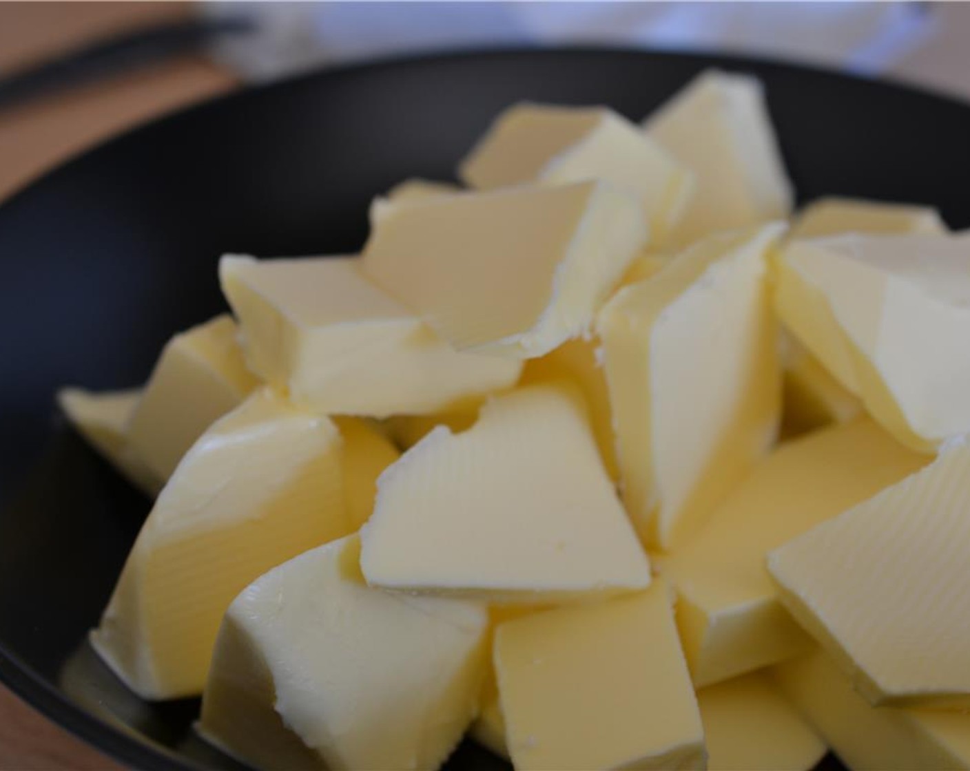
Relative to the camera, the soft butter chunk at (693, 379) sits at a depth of 8.5 in.
